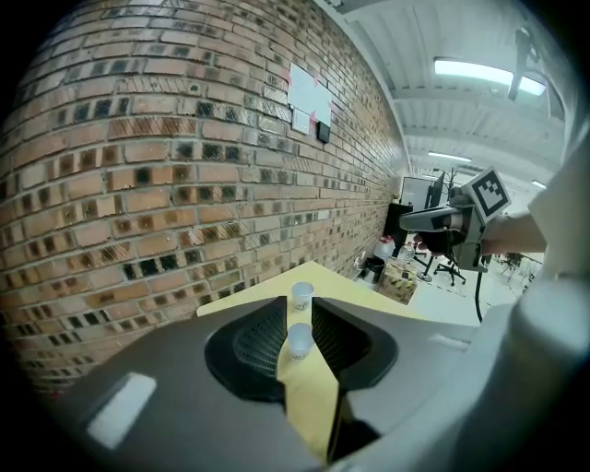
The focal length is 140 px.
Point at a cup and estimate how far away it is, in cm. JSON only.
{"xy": [301, 290], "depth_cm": 46.5}
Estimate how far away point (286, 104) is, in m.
0.422
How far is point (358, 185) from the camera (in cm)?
102.8
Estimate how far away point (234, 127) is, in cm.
33.9
